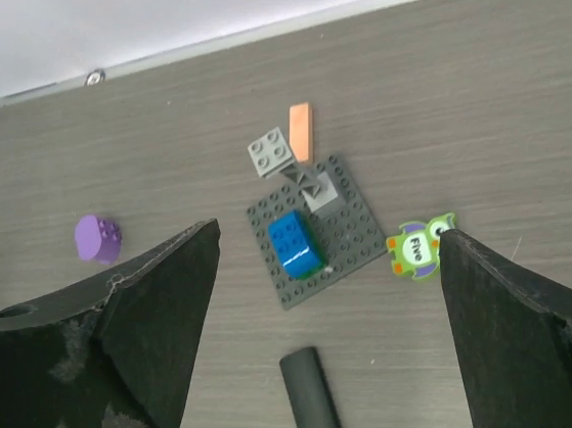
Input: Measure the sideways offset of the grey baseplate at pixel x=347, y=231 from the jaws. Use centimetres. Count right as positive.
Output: 1.4
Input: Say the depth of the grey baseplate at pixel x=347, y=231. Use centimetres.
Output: 45.8
